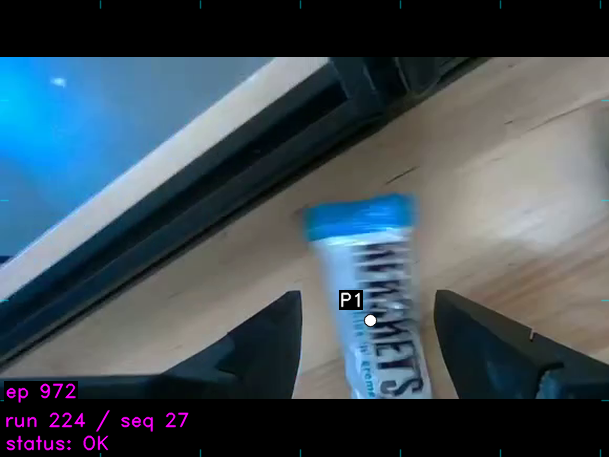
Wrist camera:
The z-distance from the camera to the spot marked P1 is 11.1 cm.
